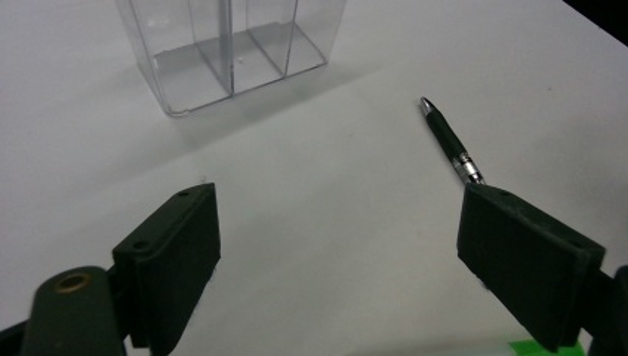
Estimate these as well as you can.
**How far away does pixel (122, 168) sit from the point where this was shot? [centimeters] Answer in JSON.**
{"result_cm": 17.9}

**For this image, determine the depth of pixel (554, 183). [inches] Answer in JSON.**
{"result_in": 9.2}

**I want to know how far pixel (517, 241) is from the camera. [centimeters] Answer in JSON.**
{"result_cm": 7.5}

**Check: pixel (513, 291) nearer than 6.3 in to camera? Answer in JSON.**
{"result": true}

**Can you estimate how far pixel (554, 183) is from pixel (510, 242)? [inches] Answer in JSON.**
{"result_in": 8.0}

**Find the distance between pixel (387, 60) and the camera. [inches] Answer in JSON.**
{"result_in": 10.5}

